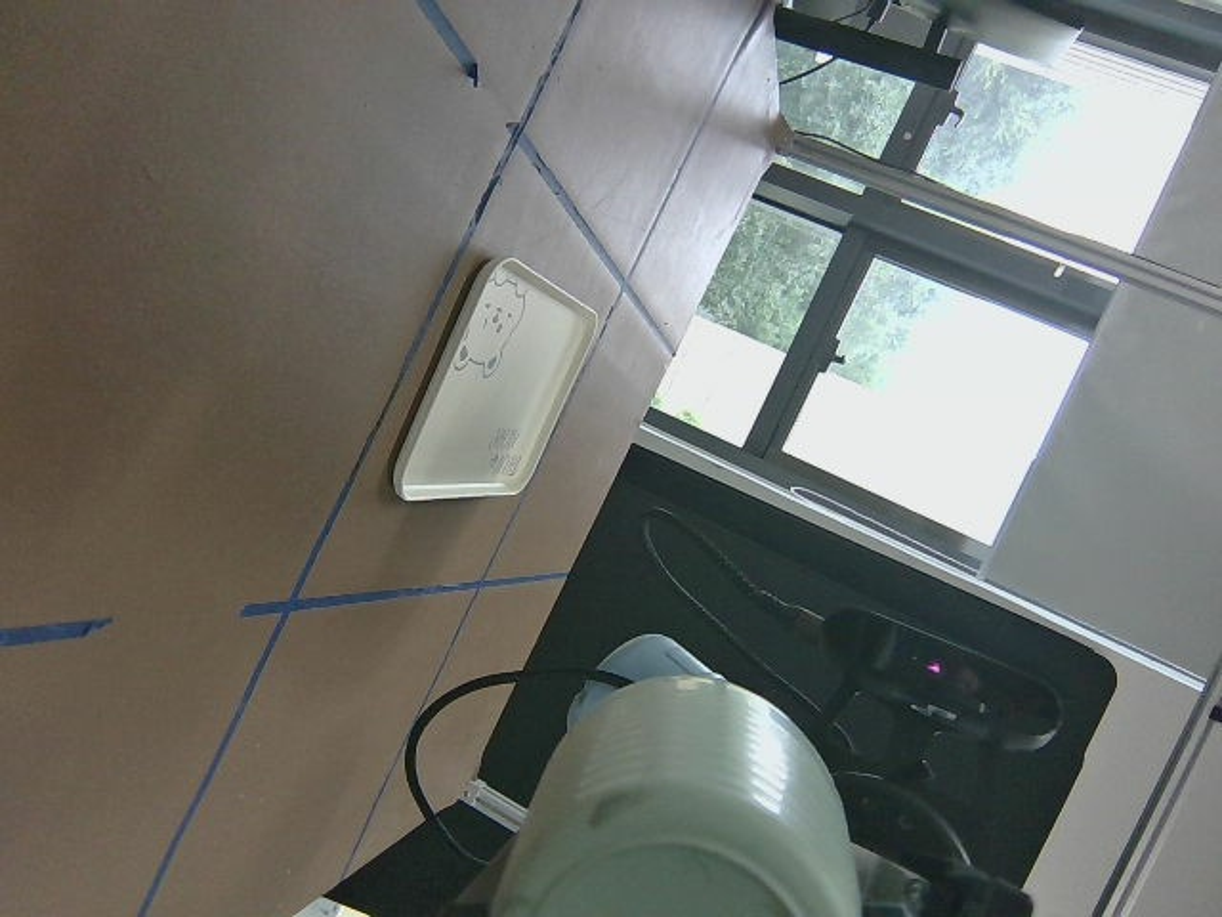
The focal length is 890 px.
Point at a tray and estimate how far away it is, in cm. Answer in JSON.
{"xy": [520, 342], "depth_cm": 84.9}
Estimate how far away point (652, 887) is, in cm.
14.7
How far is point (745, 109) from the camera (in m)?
1.20
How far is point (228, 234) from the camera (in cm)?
45.0
